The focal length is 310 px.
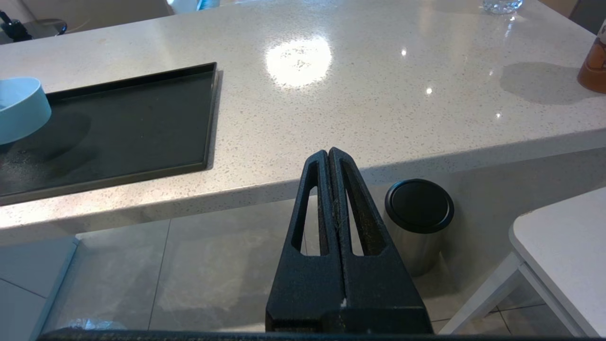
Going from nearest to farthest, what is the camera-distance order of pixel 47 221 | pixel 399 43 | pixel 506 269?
pixel 47 221
pixel 506 269
pixel 399 43

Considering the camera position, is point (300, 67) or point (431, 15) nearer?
point (300, 67)

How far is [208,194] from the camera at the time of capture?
363 mm

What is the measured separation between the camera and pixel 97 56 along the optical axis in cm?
64.3

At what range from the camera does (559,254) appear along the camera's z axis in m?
0.384

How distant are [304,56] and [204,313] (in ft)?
3.100

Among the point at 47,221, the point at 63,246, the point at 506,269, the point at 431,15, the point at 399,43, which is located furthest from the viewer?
the point at 63,246

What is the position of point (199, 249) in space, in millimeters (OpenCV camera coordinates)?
(-428, 308, 1231)

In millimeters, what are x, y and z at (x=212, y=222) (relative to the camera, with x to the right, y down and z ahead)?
(-397, 211, 1308)

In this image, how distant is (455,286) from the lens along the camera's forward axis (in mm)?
1024

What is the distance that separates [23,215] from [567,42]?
2.660ft

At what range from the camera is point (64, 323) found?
1104 mm

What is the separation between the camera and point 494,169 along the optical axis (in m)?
0.724

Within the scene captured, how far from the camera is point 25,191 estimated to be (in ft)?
1.290

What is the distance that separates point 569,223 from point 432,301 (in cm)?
69.9

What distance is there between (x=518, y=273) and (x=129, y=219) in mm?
564

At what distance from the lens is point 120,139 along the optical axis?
44.6 cm

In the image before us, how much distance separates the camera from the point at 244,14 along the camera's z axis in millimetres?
696

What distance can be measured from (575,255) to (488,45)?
1.100 feet

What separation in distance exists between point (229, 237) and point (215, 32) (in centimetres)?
83.3

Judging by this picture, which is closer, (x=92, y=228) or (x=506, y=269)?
(x=92, y=228)

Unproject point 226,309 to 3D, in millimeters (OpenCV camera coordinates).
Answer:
(-276, 478, 1071)

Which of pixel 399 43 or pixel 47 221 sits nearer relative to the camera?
pixel 47 221
